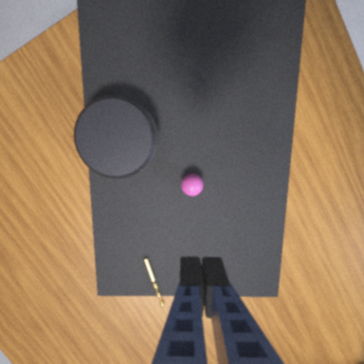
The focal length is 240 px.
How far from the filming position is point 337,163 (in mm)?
290

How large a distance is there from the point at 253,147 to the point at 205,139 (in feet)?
0.19

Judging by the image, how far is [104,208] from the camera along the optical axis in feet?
0.98

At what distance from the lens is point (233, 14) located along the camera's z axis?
0.843ft

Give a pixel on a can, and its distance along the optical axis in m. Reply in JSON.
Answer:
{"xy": [116, 137], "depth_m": 0.247}

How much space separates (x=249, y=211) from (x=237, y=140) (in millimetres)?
88

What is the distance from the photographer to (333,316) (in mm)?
331

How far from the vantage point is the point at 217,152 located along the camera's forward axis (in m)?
0.29

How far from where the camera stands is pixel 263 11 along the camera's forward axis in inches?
10.10

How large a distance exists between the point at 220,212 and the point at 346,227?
159 mm

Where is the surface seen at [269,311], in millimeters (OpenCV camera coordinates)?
(117, 173, 329)

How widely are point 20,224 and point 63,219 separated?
0.182 ft

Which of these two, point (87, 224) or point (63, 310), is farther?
point (63, 310)

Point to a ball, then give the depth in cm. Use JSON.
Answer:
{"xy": [191, 185], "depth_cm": 26.8}

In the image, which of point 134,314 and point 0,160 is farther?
point 134,314

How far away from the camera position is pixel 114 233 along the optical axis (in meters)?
0.30

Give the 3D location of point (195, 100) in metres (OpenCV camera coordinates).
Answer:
(0.015, -0.092, 0.274)

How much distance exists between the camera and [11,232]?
1.000 ft
